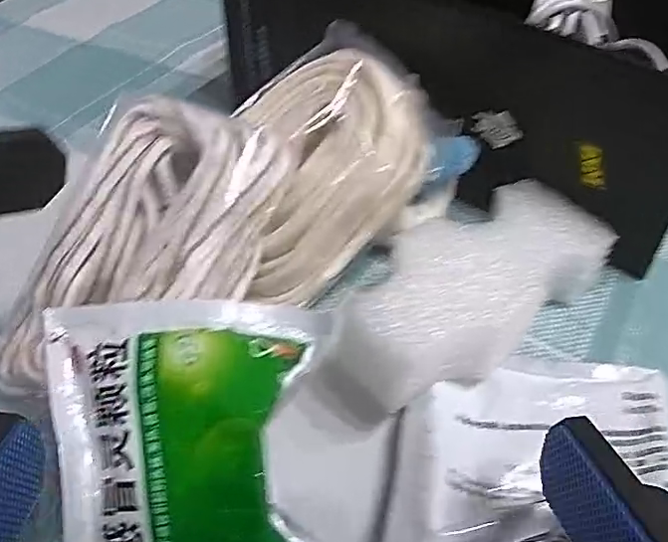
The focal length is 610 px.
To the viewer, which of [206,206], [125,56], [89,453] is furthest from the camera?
[125,56]

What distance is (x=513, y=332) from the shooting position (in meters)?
0.151

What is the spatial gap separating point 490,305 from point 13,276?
0.504 ft

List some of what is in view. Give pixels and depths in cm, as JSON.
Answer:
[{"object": "green-and-white sachet", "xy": [184, 460], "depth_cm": 11.7}, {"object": "box", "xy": [473, 73], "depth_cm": 17.7}]

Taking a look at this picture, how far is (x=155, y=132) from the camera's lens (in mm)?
157

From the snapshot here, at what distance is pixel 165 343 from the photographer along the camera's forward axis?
0.422 ft

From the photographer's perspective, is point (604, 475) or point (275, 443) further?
point (275, 443)

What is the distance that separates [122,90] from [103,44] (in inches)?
2.32

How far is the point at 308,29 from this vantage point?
0.199 m

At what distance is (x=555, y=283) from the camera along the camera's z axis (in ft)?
0.562

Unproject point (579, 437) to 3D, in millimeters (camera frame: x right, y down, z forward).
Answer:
(44, 30, 100)

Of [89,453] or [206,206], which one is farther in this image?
[206,206]

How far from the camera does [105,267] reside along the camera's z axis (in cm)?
14.7

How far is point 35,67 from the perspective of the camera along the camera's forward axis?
0.960 ft

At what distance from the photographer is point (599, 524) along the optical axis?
86 millimetres

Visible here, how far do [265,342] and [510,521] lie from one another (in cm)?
6.8

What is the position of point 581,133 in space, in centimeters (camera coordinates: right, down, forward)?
(7.4, -4.0, 16.9)

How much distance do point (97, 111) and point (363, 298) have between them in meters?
0.181
